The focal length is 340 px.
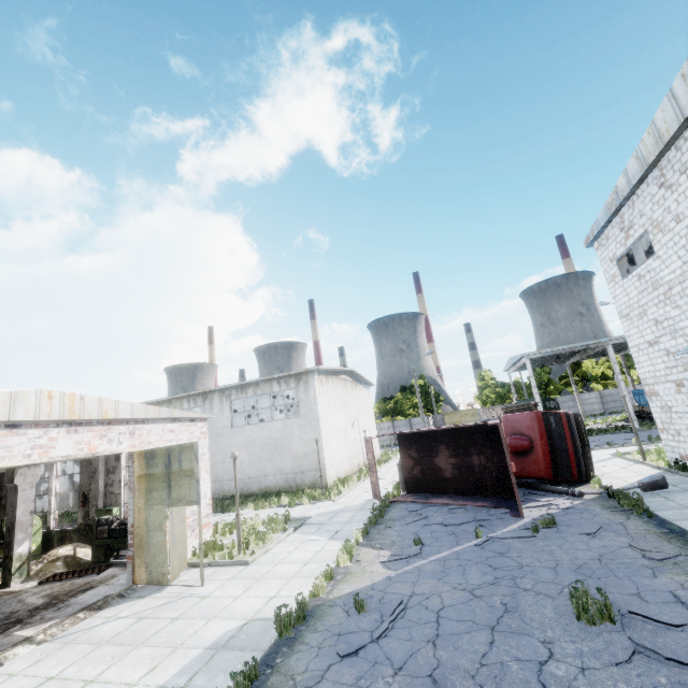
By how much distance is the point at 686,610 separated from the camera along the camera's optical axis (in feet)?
18.7

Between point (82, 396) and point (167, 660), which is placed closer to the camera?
point (167, 660)

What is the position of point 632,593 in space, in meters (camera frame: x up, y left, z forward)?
(-4.63, -5.35, 6.38)

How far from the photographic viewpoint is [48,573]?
12.6 meters

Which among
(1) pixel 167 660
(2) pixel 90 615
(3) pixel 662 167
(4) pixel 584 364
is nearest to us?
(1) pixel 167 660

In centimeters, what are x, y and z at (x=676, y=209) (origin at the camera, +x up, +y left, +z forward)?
(455, -1121, 1159)

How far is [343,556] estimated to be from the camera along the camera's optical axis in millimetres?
9727

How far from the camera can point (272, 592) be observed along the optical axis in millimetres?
8641

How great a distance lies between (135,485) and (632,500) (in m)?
15.6

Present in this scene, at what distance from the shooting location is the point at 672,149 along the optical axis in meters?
11.2

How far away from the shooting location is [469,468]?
15031mm

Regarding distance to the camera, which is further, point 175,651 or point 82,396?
point 82,396

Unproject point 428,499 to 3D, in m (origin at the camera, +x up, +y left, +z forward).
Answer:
(-6.95, -3.78, 15.39)

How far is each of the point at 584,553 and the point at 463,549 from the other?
2847mm

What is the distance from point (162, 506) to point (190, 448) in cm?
196

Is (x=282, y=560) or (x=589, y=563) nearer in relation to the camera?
(x=589, y=563)

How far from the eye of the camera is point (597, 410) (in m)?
53.3

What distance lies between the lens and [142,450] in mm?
11055

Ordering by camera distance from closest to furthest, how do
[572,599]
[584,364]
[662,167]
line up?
[572,599]
[662,167]
[584,364]

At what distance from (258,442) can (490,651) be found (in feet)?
68.8

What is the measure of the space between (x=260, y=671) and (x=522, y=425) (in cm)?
1346

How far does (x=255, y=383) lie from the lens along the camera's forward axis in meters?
25.5

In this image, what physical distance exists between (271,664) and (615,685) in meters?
5.08
